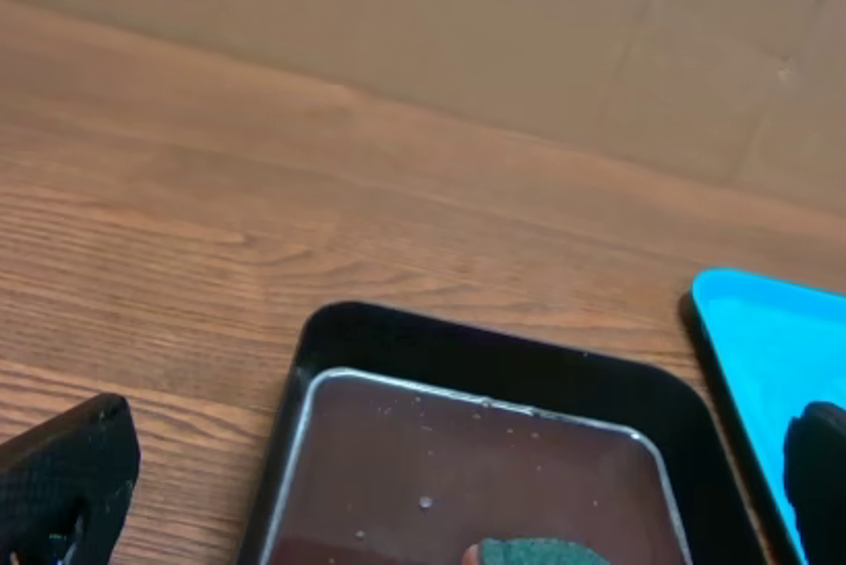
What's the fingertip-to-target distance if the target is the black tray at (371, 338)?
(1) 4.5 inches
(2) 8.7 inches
2
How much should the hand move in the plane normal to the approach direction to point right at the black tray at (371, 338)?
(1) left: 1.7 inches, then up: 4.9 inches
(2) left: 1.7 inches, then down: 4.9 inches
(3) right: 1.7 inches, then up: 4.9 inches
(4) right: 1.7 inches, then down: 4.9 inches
2
